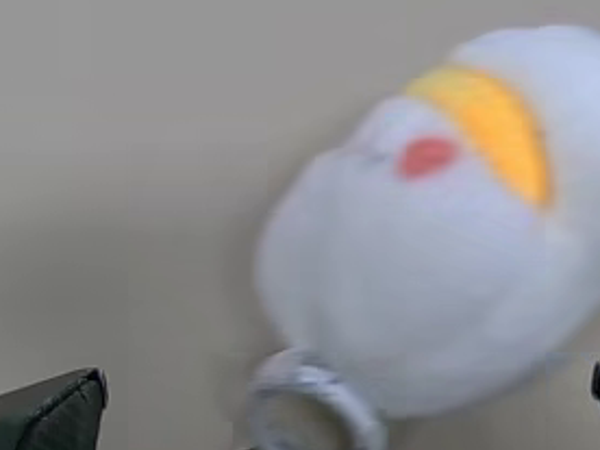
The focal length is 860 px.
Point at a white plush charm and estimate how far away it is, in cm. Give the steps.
Pixel: (507, 192)
Edges: (379, 104), (577, 327)
Span in the image = sqrt((577 - 379)**2 + (327 - 104)**2) = 298 px
True span ~ 4.5 cm
Depth = focal length * true span / span in the image = 860 * 4.5 / 298 = 13.0 cm
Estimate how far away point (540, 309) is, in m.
0.120
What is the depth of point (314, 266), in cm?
13.1
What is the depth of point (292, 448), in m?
0.137
